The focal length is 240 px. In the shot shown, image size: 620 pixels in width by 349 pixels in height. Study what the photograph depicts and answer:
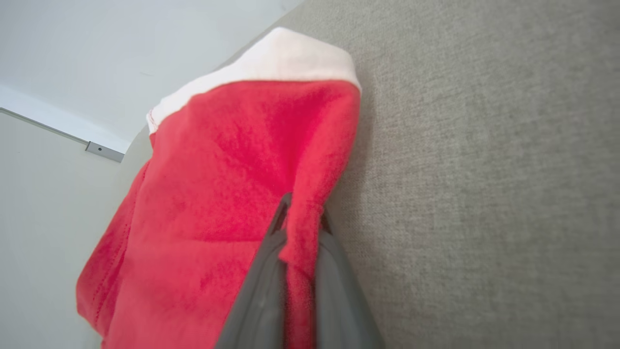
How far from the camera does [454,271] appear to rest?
0.211 feet

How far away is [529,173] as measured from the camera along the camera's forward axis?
0.062 meters

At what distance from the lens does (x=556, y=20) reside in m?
0.069

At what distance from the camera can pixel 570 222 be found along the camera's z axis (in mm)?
54
